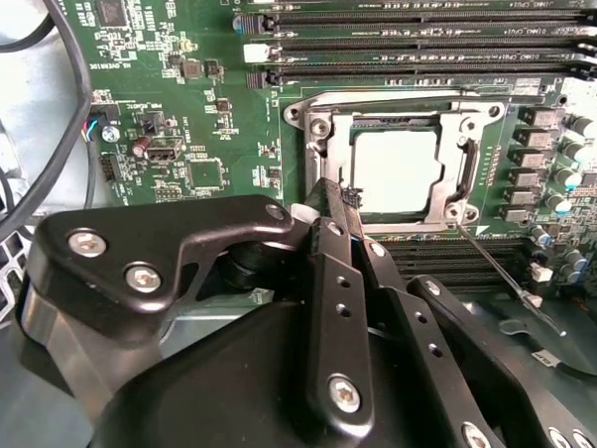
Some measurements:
Q: Can you tell how far the spot at pixel column 79, row 193 is from the camera? Roughly is fine. Tell me briefly.
A: 22 cm, roughly.
Q: If I'm looking through this camera, how far away is the spot at pixel column 383, row 442? Roughly is fine. Tell me briefly.
A: Roughly 6 cm.
Q: Can you tell if the spot at pixel column 359, row 103 is closer to the camera than the spot at pixel column 175, row 270? (Y/N)
A: N
Q: How far does the spot at pixel column 465, row 90 lie from the point of view of this shot? Roughly is fine. Tell me briefly.
A: Approximately 17 cm.
Q: Which is farther out, the spot at pixel column 517, row 314 or the spot at pixel column 530, row 136? Tell me briefly.
A: It's the spot at pixel column 517, row 314.
